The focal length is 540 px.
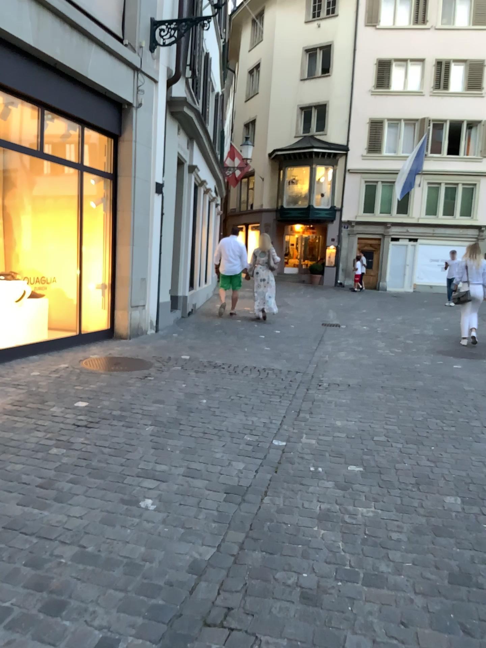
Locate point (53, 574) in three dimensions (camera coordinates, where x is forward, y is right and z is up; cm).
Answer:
(209, -73, -100)

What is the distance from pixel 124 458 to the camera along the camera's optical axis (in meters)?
3.25

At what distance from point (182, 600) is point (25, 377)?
340 cm

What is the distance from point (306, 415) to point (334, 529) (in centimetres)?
183

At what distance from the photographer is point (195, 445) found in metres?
3.55

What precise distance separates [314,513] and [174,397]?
2165mm

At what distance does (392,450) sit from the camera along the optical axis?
3.60 meters

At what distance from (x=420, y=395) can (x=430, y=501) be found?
2230mm

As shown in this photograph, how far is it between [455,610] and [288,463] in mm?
1456

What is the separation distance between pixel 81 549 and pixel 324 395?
3065 mm

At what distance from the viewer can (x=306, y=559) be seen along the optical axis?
7.50 ft

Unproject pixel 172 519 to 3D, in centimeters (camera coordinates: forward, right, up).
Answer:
(258, -33, -96)

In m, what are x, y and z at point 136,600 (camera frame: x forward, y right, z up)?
(1.99, -0.39, -1.04)

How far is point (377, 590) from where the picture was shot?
2.09m

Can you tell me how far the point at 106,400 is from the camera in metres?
4.39

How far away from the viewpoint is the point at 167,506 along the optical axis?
2.70 m

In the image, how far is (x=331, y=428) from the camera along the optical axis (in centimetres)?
406

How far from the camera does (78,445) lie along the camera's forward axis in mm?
3398
